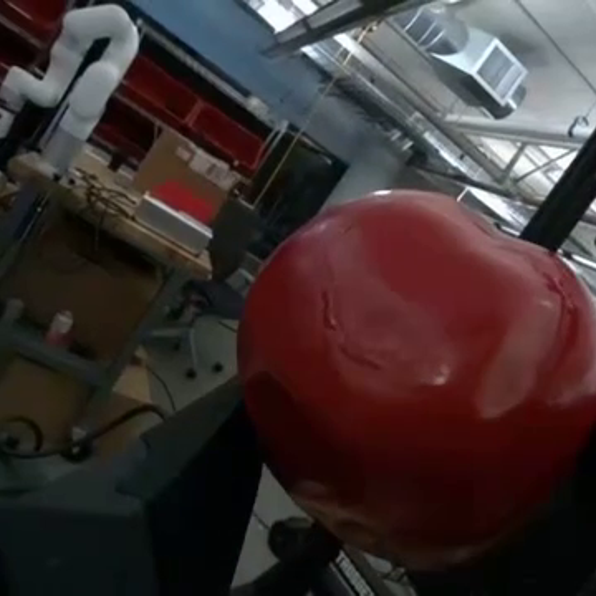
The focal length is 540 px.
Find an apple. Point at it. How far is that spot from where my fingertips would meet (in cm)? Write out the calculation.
Where the fingertips would meet: at (417, 394), depth ≈ 11.0 cm
Apple: at (424, 373), depth ≈ 7.7 cm
Forward = object depth - fingertip depth = 7.7 - 11.0 = -3.3 cm
Right of the fingertips ≈ -0.2 cm
Down from the fingertips ≈ -0.9 cm
Distance = √(forward² + right² + down²) = √((-3.3)² + (-0.2)² + (-0.9)²) = 3.4 cm
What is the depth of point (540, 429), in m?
0.077
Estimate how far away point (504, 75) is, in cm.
333.1
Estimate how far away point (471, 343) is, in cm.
7.8
